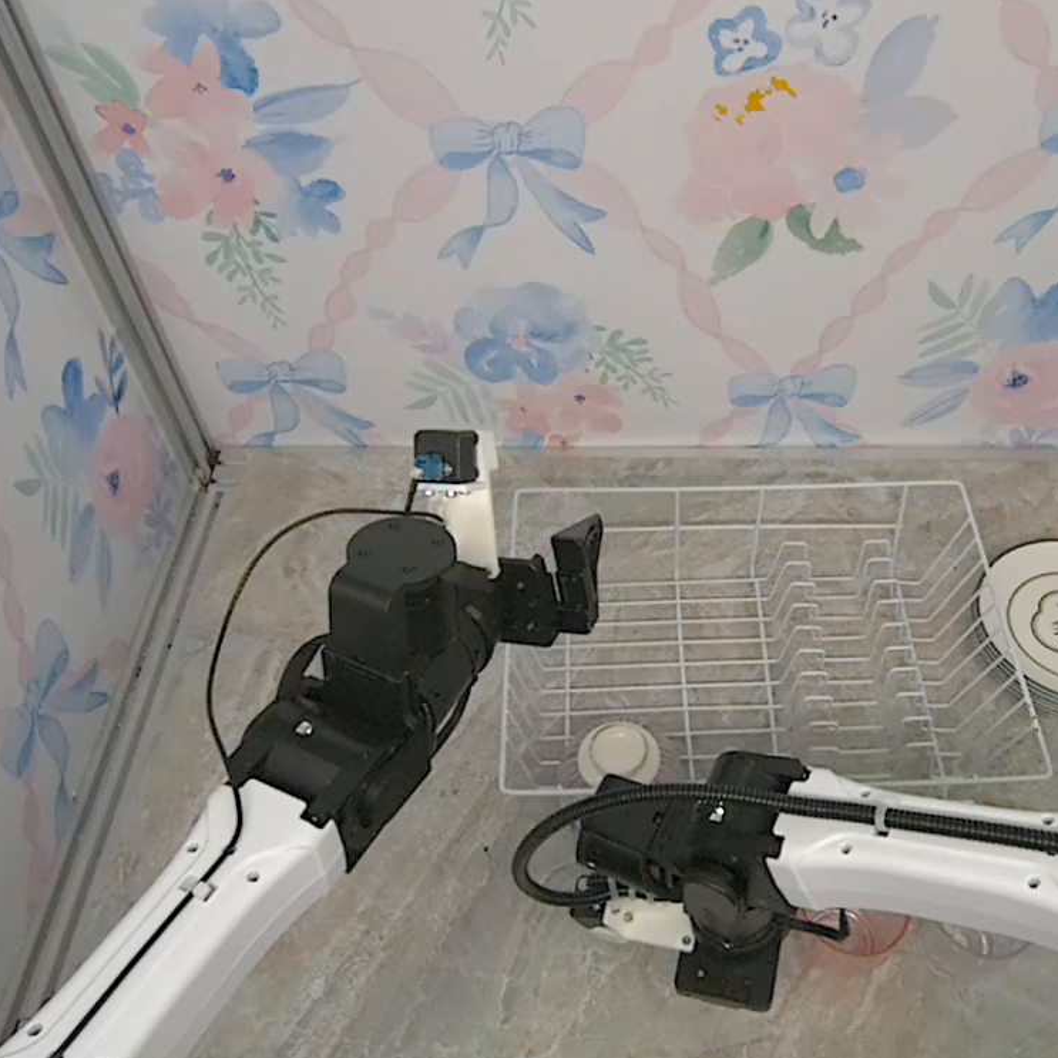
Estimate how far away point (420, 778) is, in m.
0.58
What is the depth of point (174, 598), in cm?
113.3
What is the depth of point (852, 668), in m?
1.05
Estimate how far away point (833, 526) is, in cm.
117.2
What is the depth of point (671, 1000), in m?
0.85
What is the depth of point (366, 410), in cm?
122.2
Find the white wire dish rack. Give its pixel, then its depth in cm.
(839, 634), 108.1 cm
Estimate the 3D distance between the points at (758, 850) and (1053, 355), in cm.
81.0
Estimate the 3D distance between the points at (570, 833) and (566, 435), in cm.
50.0
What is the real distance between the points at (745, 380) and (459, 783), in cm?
54.4
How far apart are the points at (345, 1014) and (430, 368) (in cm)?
66.4
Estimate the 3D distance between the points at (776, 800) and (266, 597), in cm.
70.6
